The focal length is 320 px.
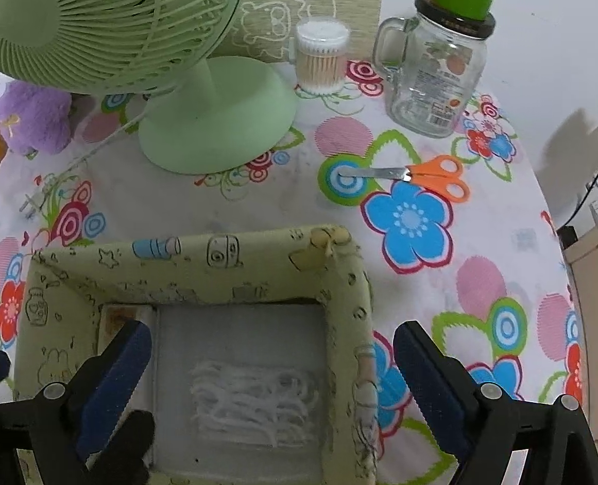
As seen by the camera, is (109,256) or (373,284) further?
(373,284)

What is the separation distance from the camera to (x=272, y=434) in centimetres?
17.1

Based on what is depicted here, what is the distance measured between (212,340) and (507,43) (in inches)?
20.25

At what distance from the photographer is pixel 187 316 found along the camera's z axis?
21.9 cm

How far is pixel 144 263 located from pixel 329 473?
160mm

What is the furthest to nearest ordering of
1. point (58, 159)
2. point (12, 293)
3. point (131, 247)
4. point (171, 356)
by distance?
point (58, 159), point (12, 293), point (171, 356), point (131, 247)

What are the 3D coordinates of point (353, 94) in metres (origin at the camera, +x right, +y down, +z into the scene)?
(0.063, -0.163, 0.322)

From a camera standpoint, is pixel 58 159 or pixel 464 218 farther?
pixel 58 159

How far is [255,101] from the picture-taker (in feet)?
0.952

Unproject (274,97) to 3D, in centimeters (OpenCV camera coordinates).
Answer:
(-2.2, -14.7, 29.6)

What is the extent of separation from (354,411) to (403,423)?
10.6 cm

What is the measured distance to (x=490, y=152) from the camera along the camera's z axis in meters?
0.292

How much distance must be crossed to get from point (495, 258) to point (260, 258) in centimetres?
21.5

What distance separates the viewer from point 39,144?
11.03 inches

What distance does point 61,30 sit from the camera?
93 mm

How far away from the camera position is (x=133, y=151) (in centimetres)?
29.6

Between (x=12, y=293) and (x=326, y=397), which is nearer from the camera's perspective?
(x=326, y=397)

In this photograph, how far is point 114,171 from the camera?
0.938ft

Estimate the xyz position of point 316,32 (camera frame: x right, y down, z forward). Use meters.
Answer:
(0.022, -0.206, 0.263)

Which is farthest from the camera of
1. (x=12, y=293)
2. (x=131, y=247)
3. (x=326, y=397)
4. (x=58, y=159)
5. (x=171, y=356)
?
(x=58, y=159)

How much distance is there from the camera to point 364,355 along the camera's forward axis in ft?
0.415

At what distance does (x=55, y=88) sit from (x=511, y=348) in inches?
15.31

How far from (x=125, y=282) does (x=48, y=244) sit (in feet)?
0.591
